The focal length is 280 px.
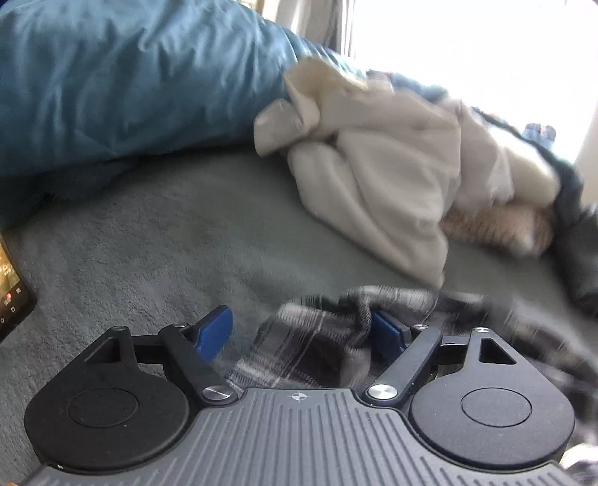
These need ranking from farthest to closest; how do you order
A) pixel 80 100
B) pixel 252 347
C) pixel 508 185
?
pixel 508 185
pixel 80 100
pixel 252 347

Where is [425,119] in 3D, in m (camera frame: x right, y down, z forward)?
(0.140, -0.140, 0.265)

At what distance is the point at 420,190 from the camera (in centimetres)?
23.5

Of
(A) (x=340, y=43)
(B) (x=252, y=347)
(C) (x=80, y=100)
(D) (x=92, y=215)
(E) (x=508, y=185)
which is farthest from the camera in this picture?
(A) (x=340, y=43)

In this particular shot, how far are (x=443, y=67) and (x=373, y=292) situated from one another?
2174 mm

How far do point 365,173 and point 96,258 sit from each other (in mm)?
246

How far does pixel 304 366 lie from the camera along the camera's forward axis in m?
0.131

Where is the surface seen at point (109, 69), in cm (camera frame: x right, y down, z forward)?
(-17.1, -15.8, 16.9)

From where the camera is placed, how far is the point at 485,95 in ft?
4.831

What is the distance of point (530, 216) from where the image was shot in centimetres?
27.9

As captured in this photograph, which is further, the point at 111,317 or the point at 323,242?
the point at 323,242

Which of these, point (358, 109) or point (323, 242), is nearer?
point (323, 242)

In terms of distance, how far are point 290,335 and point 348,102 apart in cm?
26.3

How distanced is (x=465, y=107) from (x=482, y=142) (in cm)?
7.1

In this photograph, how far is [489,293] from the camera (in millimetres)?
215

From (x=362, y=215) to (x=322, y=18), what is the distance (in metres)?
1.429

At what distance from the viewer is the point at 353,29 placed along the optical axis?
3.686 feet

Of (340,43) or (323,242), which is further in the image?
(340,43)

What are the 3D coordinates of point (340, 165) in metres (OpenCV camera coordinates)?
(0.041, -0.080, 0.272)

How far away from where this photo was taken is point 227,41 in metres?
0.274

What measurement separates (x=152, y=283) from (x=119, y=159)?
0.565 ft

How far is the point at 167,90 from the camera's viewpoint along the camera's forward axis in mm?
229

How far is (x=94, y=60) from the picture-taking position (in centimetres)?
15.1
